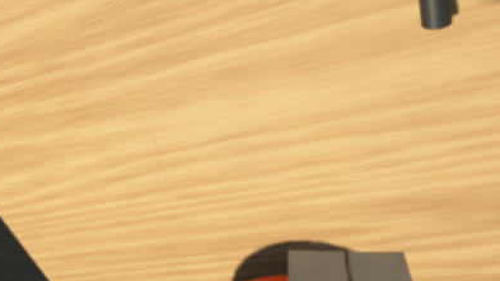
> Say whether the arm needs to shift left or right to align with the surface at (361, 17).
Right
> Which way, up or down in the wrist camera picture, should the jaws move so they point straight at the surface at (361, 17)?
Up
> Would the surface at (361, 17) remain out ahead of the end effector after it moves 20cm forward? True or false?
False
